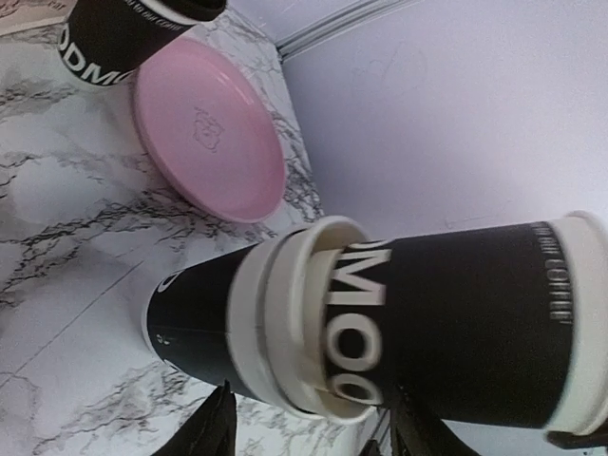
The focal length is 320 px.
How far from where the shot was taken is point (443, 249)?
0.092m

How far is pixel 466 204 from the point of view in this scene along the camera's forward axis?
0.470 meters

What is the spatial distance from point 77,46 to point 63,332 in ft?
0.570

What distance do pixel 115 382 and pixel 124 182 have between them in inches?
5.21

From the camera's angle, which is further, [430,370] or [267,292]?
[267,292]

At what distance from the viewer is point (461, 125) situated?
474mm

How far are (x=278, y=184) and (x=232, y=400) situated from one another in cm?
27.6

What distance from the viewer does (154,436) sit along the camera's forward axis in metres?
0.156

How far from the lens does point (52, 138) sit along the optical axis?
0.495 feet

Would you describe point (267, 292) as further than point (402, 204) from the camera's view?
No

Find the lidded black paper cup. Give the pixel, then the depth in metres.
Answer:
(100, 39), 0.140 metres

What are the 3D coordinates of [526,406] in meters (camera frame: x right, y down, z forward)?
(0.062, 0.049, 0.068)

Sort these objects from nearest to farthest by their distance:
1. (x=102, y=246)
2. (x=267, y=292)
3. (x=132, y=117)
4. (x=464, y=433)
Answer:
(x=267, y=292)
(x=102, y=246)
(x=132, y=117)
(x=464, y=433)

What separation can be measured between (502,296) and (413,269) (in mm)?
27

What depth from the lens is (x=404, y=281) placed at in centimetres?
9.0

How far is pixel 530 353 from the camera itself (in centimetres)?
6.7

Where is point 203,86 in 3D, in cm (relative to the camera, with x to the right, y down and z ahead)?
(-11.1, -15.3, 29.8)

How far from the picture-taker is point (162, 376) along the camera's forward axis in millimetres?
179
